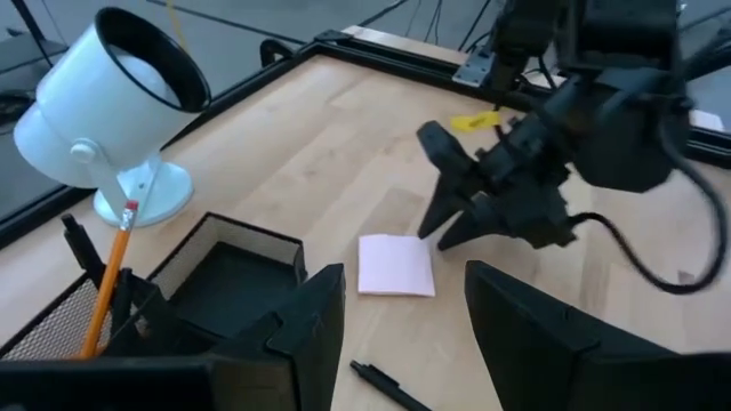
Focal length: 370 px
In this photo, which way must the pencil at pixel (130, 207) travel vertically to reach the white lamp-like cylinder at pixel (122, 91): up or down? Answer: Up.
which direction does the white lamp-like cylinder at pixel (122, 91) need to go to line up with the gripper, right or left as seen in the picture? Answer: Right.
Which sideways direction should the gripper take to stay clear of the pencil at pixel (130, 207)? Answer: Right.
